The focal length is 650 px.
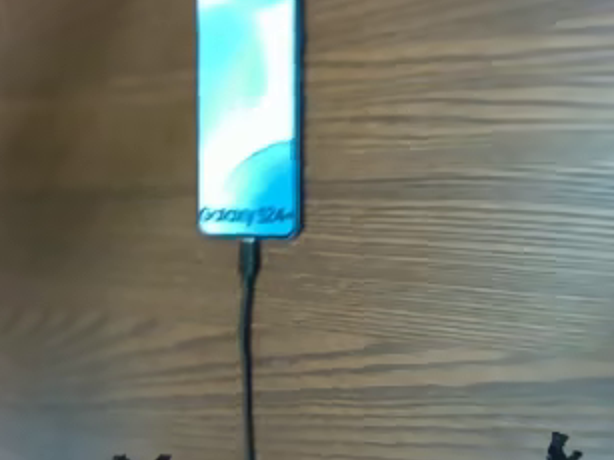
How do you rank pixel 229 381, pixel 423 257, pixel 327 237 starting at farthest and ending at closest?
pixel 229 381, pixel 327 237, pixel 423 257

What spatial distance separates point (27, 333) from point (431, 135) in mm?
362

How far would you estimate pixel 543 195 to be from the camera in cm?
31.3

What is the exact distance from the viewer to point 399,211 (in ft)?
1.162

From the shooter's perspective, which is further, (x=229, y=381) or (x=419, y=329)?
(x=229, y=381)

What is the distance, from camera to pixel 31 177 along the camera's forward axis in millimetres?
517

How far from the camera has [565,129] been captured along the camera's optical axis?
0.307 meters

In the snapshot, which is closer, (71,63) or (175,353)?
(175,353)

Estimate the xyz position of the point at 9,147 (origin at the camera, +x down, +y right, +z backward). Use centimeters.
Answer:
(-6.4, -23.2, -53.0)

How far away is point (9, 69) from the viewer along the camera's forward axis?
52.7cm

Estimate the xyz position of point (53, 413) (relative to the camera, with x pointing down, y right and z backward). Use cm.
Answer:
(14.2, -19.5, -51.0)

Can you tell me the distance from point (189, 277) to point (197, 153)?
81mm

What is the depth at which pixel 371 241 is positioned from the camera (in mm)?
363

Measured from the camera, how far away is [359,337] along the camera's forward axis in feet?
1.207

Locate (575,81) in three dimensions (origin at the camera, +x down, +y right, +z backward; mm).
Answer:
(-71, 129, -305)

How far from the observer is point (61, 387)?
0.504m

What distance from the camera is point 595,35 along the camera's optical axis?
30.0 cm

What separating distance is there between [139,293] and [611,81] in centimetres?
32.5

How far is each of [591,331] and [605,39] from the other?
138 mm

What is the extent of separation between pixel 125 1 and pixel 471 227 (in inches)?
11.39

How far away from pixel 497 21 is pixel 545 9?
0.078 ft

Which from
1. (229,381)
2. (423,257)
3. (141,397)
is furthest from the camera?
(141,397)

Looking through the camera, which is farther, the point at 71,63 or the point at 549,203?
the point at 71,63
